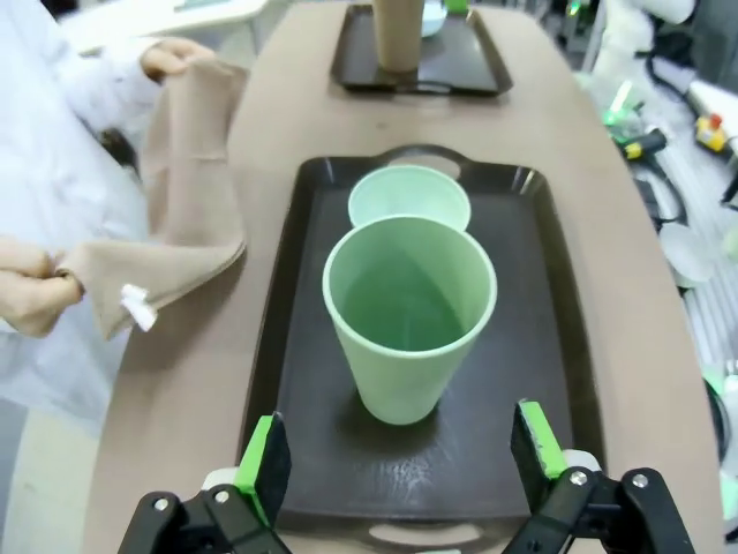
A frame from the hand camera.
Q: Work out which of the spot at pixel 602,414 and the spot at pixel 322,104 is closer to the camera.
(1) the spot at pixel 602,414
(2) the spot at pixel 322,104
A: 1
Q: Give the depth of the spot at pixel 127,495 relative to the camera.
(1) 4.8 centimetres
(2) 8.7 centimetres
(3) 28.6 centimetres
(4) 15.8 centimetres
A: 3
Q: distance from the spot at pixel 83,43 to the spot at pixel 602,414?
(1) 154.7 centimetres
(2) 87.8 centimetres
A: 1
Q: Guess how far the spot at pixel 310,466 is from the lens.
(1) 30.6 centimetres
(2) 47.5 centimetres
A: 1
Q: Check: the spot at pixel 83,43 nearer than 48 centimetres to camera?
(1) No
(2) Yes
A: 1
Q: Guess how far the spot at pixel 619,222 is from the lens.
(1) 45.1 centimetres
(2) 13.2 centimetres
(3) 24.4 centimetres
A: 1
